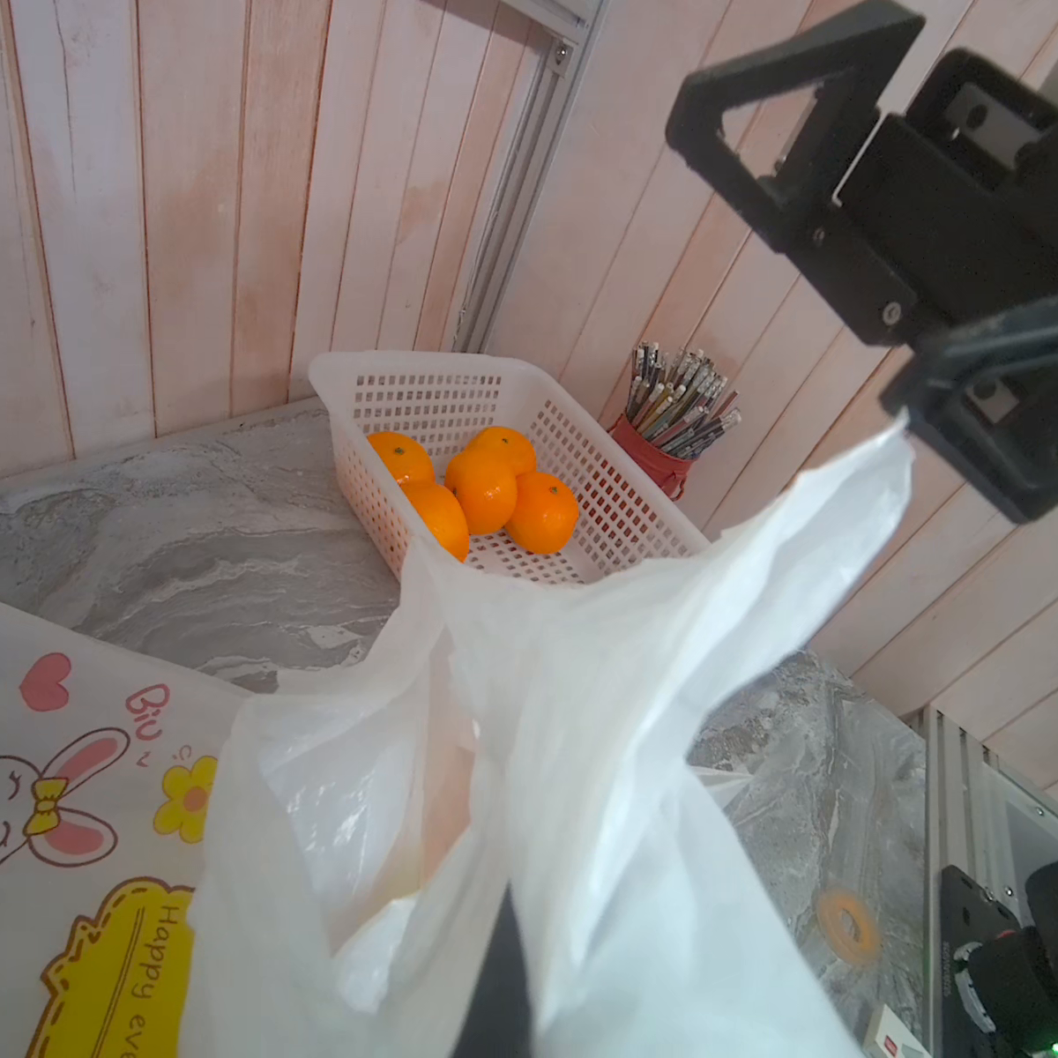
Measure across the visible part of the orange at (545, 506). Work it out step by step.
Actual size ~ 6.8 cm
Edge pixels: (534, 552), (553, 477)
Apparent size = sqrt((553 - 534)**2 + (552 - 477)**2) = 77 px
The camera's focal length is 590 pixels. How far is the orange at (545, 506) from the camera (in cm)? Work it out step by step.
Depth = focal length * actual size / apparent size = 590 * 6.8 / 77 = 52.1 cm
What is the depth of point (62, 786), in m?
0.30
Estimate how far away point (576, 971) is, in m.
0.07
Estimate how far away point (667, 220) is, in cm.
64.6
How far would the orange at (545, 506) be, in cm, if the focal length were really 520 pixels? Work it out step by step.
Depth = focal length * actual size / apparent size = 520 * 6.8 / 77 = 45.9 cm
